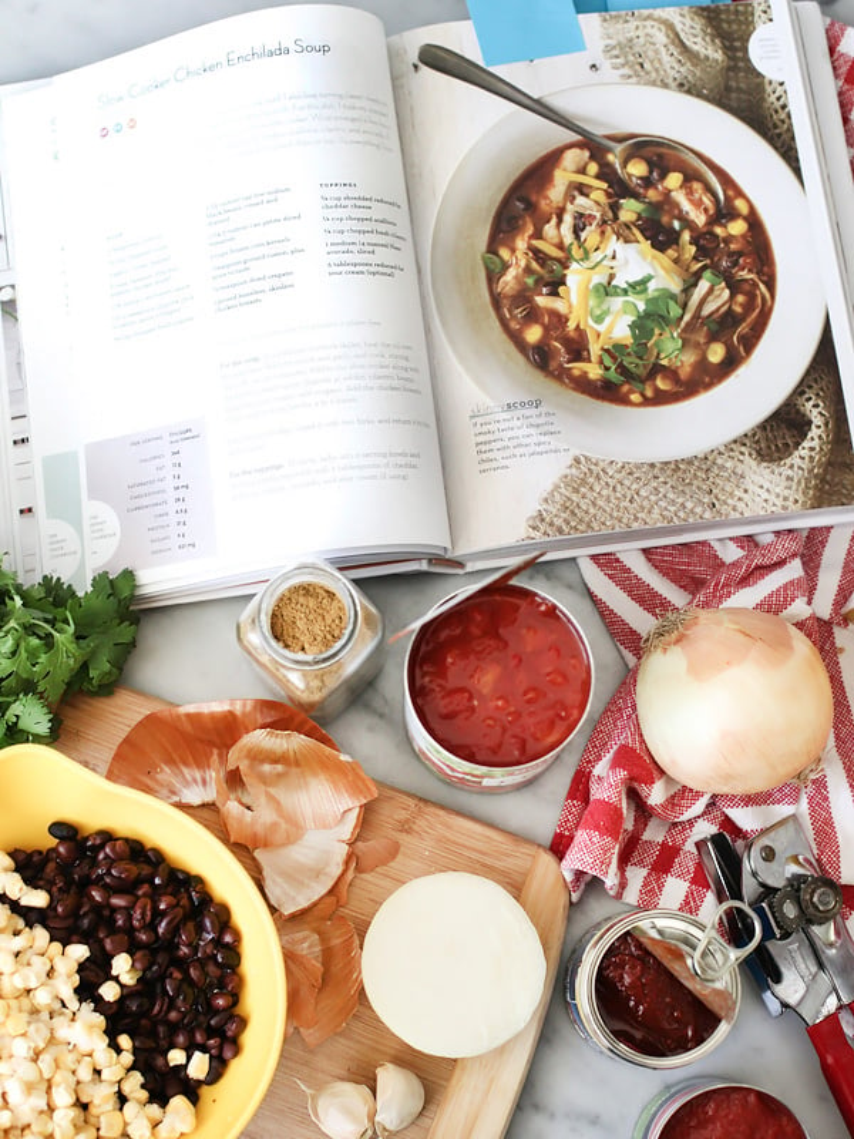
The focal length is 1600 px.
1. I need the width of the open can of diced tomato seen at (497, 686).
The open can of diced tomato seen at (497, 686) has a width of 7.8 centimeters.
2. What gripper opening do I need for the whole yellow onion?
A grasp on the whole yellow onion requires a jaw opening of about 8.3 centimeters.
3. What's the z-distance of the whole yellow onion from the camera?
From the lens, the whole yellow onion is about 65.2 centimeters away.
